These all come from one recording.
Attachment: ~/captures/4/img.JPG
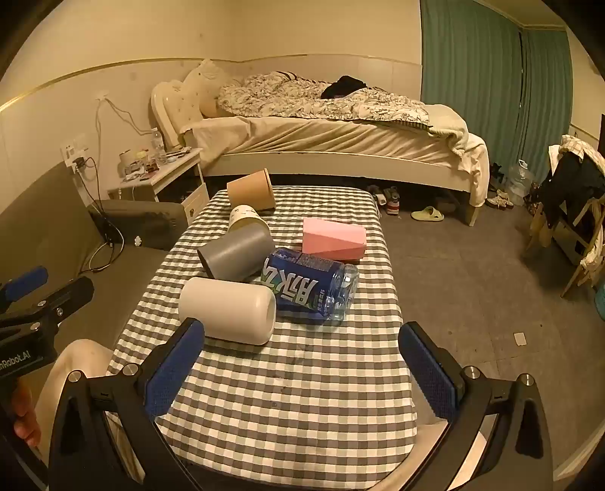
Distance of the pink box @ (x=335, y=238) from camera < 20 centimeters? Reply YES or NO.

NO

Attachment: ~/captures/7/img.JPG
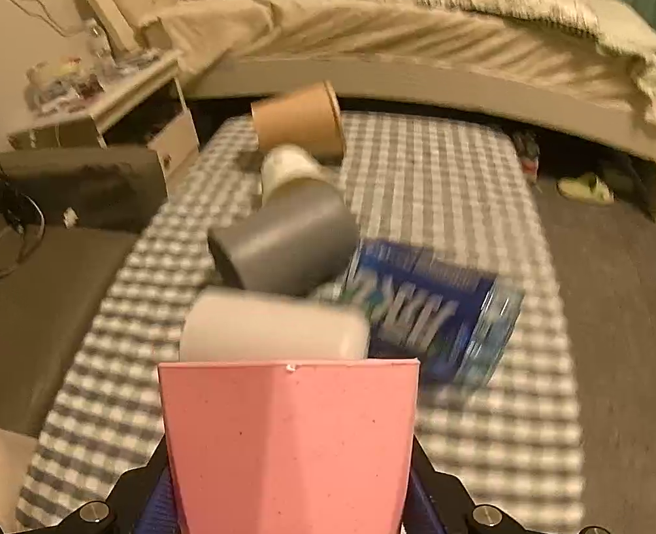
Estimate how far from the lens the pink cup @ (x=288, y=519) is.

That's 7.2 centimeters.

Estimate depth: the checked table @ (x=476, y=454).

Maybe 22.4 centimeters.

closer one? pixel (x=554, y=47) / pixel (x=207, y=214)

Pixel (x=207, y=214) sits closer.

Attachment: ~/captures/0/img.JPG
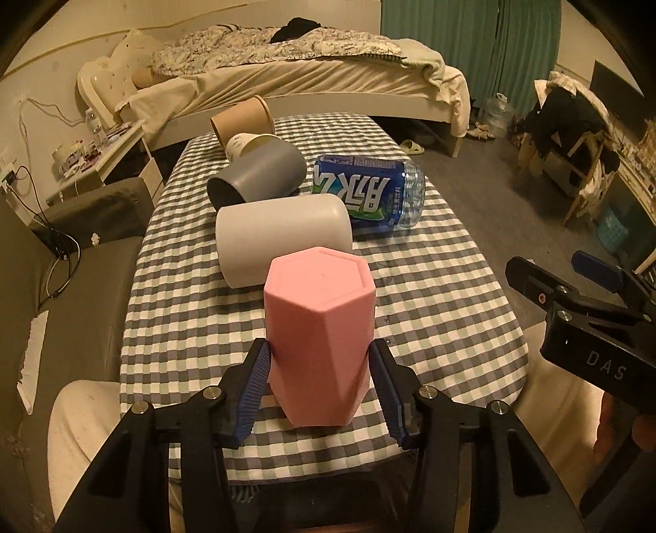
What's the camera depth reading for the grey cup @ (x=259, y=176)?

About 23.1 centimeters from the camera.

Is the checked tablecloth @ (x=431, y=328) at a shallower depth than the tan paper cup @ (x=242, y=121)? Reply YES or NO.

YES

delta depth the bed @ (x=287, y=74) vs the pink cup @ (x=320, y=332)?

Roughly 79.7 centimeters farther from the camera.

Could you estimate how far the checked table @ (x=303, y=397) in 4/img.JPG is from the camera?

Approximately 21.4 centimeters.

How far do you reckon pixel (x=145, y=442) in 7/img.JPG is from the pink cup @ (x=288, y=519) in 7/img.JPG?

Roughly 20.9 centimeters.

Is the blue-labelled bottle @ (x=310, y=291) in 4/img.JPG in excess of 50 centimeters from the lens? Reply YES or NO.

NO

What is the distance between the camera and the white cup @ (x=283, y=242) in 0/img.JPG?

18.3 centimeters or so.

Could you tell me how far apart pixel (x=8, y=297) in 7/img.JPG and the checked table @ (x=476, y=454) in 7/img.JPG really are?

Looks like 83.9 centimeters.

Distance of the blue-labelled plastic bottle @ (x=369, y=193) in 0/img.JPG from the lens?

Around 22.4 centimeters.

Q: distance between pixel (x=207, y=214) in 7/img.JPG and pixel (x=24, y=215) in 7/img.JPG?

The distance is about 72.2 centimeters.

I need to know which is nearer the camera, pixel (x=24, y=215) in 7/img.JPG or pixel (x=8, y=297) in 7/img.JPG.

Pixel (x=8, y=297) in 7/img.JPG, I think.

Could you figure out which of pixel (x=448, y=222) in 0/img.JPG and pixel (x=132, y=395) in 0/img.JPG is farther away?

Pixel (x=448, y=222) in 0/img.JPG is further away.

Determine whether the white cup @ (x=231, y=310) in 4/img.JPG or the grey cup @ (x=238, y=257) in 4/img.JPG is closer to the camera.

The white cup is closer to the camera.

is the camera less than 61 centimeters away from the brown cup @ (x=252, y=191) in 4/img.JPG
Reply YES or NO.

YES

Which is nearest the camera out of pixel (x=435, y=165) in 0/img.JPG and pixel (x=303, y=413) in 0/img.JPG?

That's pixel (x=303, y=413) in 0/img.JPG.

